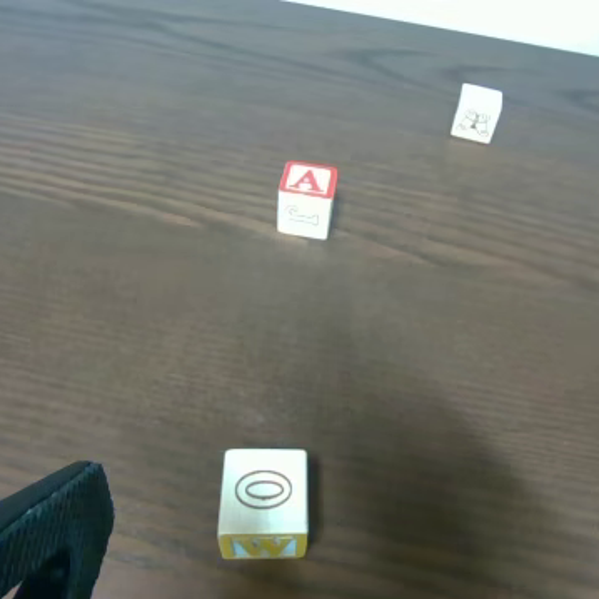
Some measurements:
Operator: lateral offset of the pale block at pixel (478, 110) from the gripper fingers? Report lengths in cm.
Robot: right 9.0 cm
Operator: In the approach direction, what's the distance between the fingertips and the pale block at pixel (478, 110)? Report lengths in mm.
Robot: 344 mm
